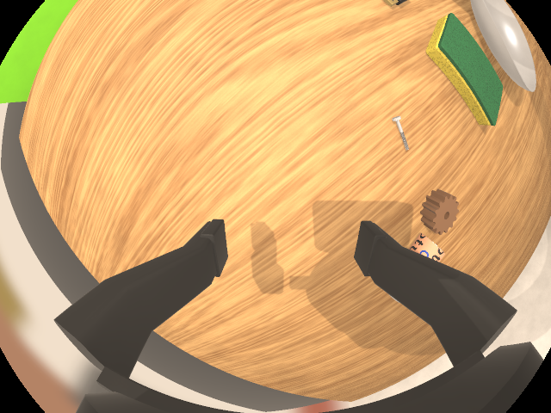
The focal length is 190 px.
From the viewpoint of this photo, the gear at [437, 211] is 12.0 cm away.
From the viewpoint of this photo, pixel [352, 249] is 15.2 cm away.
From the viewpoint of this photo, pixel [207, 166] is 13.0 cm away.
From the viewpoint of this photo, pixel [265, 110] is 11.7 cm away.
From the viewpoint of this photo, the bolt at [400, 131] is 11.4 cm away.
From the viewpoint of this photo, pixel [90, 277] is 138.3 cm away.
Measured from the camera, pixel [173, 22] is 8.8 cm away.
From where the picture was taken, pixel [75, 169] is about 12.8 cm away.
